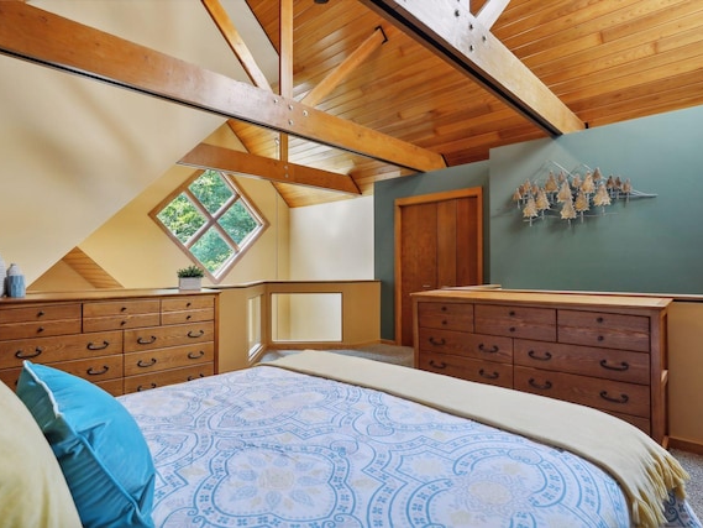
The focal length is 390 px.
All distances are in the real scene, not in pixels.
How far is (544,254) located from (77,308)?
3.69 metres

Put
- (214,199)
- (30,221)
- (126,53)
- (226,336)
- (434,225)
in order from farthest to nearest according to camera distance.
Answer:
(214,199) → (434,225) → (226,336) → (30,221) → (126,53)

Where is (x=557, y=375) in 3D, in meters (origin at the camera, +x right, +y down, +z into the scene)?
(1.21, 0.65, 2.33)

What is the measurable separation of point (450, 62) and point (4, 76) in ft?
9.01

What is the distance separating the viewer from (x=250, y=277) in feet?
22.9

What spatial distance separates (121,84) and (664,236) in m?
3.95

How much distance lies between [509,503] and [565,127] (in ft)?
11.5

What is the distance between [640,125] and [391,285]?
10.3 ft

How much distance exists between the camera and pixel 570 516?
2.56 feet

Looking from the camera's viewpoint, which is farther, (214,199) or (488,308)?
(214,199)

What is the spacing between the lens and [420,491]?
84 centimetres

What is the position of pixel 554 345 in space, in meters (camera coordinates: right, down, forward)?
(1.19, 0.48, 2.34)

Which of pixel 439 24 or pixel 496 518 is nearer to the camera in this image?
pixel 496 518

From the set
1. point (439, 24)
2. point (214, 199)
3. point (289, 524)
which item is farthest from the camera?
point (214, 199)

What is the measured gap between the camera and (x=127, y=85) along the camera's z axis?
7.99ft

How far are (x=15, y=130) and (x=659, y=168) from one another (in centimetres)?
456

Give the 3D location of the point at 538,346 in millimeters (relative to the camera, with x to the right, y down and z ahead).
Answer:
(1125, 501, 2397)

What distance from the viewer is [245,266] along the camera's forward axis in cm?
688

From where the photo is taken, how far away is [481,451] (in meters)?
0.99

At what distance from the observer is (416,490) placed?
84 cm

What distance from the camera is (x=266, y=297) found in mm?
4776

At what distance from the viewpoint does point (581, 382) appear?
7.37ft

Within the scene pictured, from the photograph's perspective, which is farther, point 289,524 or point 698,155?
point 698,155
